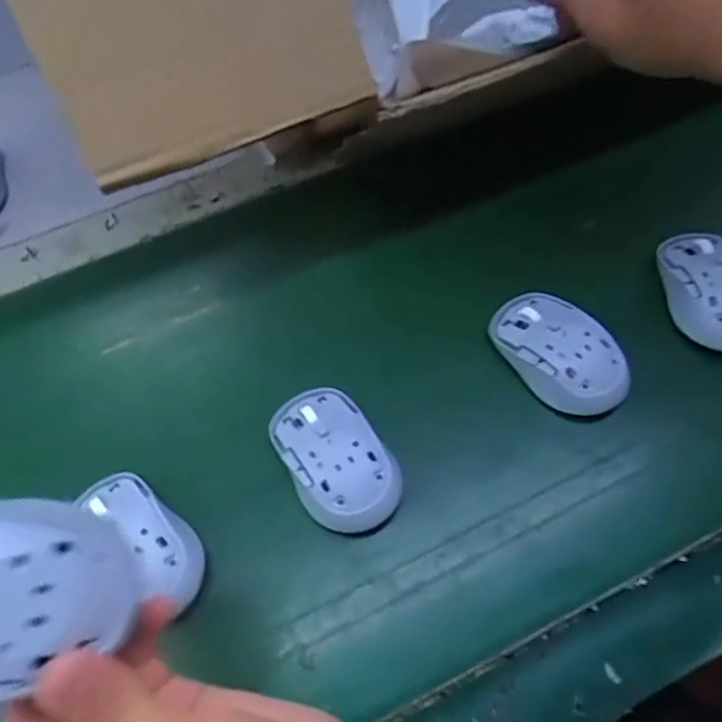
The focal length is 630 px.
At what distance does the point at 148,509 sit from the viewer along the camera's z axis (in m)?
0.384

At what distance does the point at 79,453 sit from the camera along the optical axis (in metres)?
0.577

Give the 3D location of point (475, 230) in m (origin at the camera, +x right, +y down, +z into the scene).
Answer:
(0.101, -0.115, 0.557)

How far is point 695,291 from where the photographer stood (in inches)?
17.18

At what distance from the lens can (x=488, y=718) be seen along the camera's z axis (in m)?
0.349

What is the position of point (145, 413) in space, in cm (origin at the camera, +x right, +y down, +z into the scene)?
(-19.8, 4.8, 57.9)

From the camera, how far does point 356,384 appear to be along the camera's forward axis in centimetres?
57.8

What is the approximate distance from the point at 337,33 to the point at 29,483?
47.2 centimetres

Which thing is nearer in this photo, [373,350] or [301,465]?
[301,465]

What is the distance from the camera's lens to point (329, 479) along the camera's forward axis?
1.270 feet

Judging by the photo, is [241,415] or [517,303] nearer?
[517,303]

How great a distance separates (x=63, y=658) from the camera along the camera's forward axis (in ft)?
0.655

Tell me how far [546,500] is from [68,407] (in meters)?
0.453

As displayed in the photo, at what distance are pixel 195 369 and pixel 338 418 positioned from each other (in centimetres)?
20.7

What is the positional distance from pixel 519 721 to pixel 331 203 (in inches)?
15.83

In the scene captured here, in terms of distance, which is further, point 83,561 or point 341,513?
point 341,513

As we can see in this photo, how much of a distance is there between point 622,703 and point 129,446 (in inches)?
17.55

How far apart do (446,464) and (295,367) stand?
0.180 meters

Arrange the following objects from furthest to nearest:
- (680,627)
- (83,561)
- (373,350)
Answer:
1. (373,350)
2. (680,627)
3. (83,561)

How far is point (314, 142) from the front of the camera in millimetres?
499

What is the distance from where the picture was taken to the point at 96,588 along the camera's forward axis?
21.0cm

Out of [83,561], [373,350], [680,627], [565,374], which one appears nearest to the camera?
[83,561]

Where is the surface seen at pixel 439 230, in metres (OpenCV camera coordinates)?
(0.068, -0.113, 0.547)
